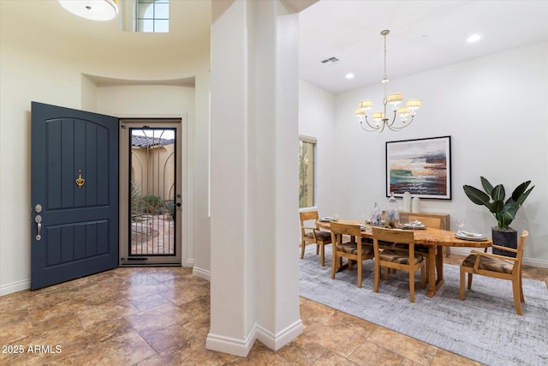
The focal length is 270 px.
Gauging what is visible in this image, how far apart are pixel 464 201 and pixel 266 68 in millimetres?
4572

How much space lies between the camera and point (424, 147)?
520 cm

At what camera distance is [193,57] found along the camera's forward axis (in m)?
3.79

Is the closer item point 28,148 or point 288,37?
point 288,37

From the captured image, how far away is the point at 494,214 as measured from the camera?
4.19 m

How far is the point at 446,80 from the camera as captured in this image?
4953 millimetres

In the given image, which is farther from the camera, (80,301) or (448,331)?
(80,301)

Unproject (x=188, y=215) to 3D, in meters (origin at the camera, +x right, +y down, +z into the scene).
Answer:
(-1.31, 0.50, 4.09)

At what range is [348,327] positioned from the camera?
2.43 meters

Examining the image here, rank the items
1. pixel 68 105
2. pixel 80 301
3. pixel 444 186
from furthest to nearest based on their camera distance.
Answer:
pixel 444 186
pixel 68 105
pixel 80 301

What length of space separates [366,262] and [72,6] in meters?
4.85

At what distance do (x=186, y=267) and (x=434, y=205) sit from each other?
4.62m

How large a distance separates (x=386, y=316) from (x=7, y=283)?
4.28 metres

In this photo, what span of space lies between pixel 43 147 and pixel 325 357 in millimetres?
3865

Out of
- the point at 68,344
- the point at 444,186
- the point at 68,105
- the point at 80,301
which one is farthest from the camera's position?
the point at 444,186

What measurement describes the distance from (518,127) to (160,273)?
19.6ft

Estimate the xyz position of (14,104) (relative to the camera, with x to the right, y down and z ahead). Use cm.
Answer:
(-311, -94, 319)

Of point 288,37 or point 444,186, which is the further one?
point 444,186

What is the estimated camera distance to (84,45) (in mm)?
3625

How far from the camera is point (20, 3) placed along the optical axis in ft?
9.81

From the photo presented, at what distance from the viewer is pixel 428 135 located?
5.17 m

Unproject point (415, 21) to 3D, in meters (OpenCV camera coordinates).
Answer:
(1.89, -2.14, 3.54)

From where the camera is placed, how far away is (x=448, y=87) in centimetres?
494
